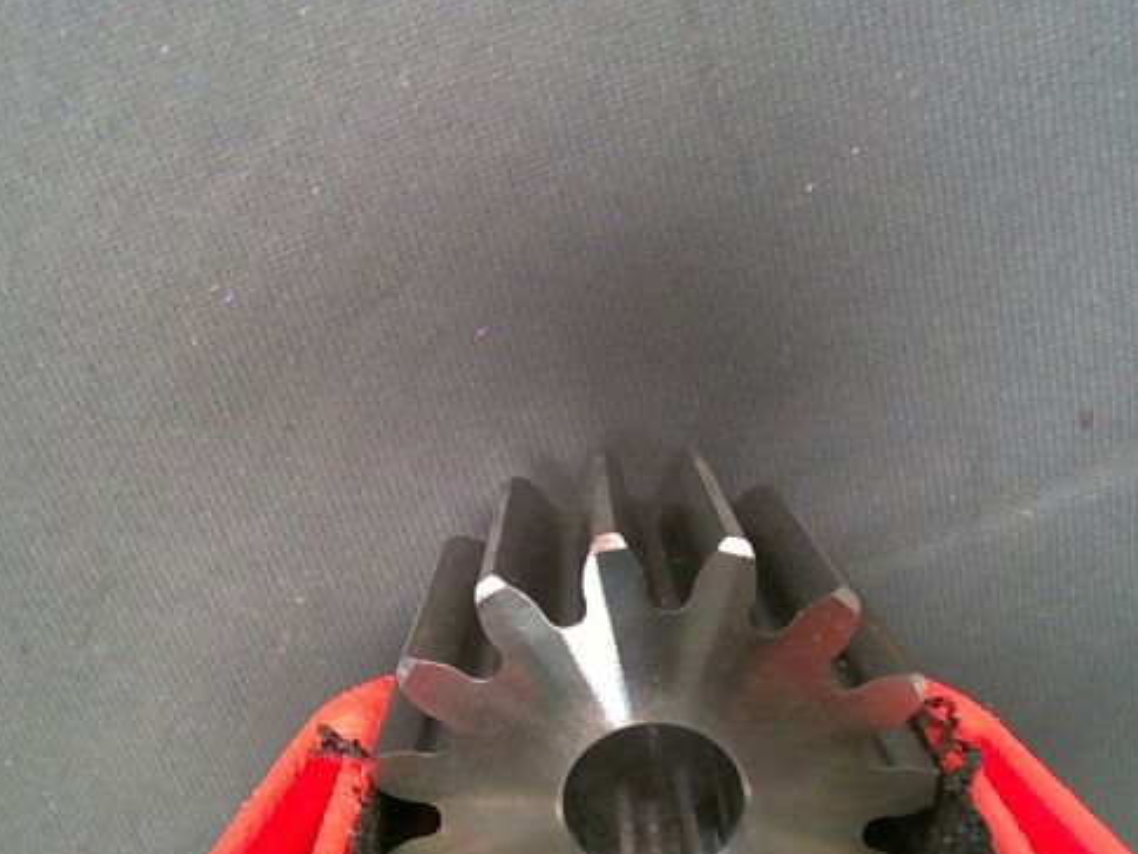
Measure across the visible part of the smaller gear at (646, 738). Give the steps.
Actual span ≈ 4.2 cm
Edge pixels: (404, 658), (876, 815)
Span in the image = √((876 − 404)² + (815 − 658)²) = 497 px
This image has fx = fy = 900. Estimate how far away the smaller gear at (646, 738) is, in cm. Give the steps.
Depth = focal length × actual span / span in the image = 900 × 4.2 / 497 = 7.6 cm
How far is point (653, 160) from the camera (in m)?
0.103
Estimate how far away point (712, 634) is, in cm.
7.3
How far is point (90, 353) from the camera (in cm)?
10.6
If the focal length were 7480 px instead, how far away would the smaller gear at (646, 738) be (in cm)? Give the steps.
Depth = focal length × actual span / span in the image = 7480 × 4.2 / 497 = 63.2 cm
